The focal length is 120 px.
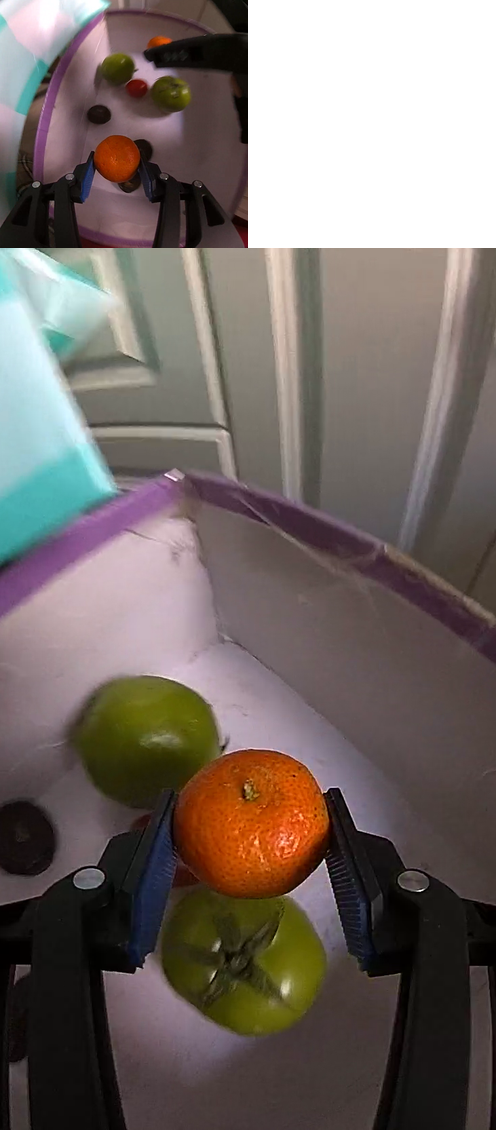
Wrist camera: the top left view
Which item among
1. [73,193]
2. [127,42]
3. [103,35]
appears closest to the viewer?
[73,193]

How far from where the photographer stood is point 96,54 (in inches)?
6.76

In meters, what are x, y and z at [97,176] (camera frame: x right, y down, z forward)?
(-0.044, 0.087, 0.180)

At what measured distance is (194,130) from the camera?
18.1 cm

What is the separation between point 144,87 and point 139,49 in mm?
100

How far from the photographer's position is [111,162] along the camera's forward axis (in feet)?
0.31

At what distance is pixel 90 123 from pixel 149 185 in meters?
0.15

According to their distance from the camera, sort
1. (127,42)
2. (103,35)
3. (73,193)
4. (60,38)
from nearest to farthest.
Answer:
(73,193), (60,38), (103,35), (127,42)

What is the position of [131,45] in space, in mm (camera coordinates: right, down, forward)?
(17, -157, 199)

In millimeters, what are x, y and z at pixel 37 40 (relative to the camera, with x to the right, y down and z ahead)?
(-73, -73, 60)

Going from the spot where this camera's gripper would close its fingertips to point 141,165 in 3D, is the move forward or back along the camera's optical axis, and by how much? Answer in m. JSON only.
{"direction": "back", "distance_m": 0.029}

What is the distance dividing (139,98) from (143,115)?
29 millimetres

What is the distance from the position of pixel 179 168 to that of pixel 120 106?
14.6cm

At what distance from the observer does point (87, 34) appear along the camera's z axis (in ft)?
0.42

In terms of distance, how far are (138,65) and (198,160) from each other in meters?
0.21

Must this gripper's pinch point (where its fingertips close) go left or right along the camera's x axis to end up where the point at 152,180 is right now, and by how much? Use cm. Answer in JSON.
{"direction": "right", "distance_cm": 2.8}

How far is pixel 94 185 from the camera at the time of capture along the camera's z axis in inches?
6.96

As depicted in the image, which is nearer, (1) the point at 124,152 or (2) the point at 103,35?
(1) the point at 124,152

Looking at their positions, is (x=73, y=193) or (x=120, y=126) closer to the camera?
(x=73, y=193)

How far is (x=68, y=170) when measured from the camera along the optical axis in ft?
0.51

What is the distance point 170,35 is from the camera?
0.16 meters

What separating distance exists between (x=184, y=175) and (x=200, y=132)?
8.1cm

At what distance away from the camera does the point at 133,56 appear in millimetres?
216

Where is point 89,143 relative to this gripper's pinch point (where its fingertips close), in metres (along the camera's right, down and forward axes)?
(-0.050, -0.003, 0.061)

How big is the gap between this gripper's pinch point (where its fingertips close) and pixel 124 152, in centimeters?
3.5

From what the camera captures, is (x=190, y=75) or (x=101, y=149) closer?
(x=101, y=149)

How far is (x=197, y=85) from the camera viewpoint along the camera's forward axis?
19.5 centimetres
